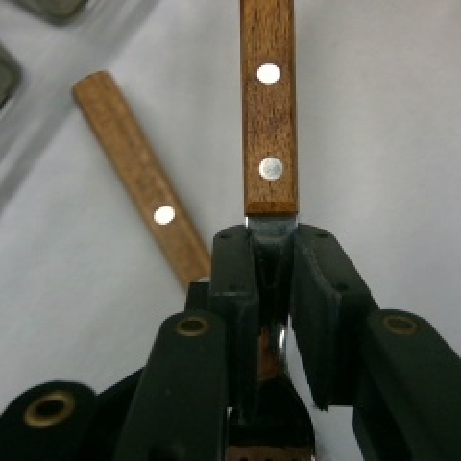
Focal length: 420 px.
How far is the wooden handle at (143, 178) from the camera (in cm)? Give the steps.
True span ~ 1.2 cm
Opposite edges: (128, 187), (160, 169)
Span in pixels = sqrt((160 - 128)**2 + (187 - 169)**2) = 37 px
Distance from the camera = focal length * true span / span in pixels = 420 * 1.2 / 37 = 13.6 cm
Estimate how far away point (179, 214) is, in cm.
14.0
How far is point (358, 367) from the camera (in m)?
0.072
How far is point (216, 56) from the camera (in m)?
0.167
